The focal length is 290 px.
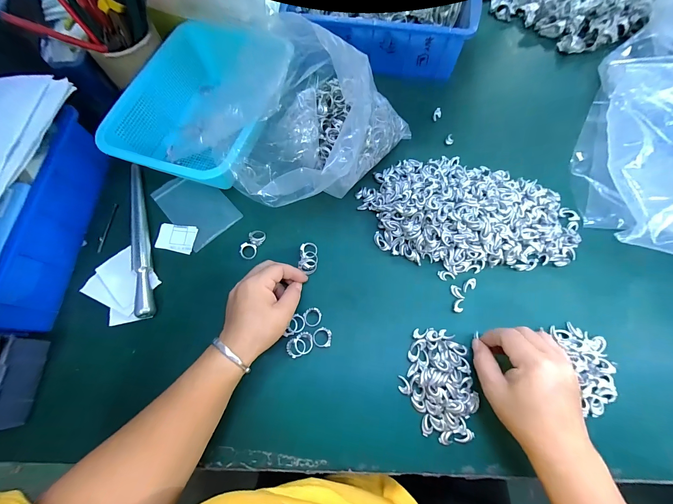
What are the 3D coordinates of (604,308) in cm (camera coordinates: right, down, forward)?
(31.6, 6.7, 33.9)

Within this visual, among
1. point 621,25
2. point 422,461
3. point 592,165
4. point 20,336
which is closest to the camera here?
point 422,461

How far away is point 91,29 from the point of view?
1.289 feet

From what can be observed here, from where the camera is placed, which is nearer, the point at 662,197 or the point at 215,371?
the point at 215,371

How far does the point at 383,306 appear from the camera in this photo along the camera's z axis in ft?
1.17

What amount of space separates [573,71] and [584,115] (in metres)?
0.10

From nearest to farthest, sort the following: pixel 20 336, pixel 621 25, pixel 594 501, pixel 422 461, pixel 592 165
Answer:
pixel 594 501, pixel 422 461, pixel 20 336, pixel 592 165, pixel 621 25

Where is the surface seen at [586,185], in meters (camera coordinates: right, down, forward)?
(0.347, -0.092, 0.398)

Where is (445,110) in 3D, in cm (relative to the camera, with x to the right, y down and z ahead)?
(17.4, -22.6, 45.9)

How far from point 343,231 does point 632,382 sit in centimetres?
36.7

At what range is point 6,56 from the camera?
345 mm

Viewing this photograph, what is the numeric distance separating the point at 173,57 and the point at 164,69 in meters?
0.02

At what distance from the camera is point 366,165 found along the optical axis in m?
0.39

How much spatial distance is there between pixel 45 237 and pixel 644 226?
706mm

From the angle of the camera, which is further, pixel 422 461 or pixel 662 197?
pixel 662 197

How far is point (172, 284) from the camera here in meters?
0.38

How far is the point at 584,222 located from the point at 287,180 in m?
0.40

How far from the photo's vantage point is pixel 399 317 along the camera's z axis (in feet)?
1.15

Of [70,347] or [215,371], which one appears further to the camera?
[70,347]

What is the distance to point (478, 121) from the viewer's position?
0.46m

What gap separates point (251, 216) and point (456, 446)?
365 millimetres

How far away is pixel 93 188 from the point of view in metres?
0.41

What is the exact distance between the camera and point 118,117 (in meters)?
0.39
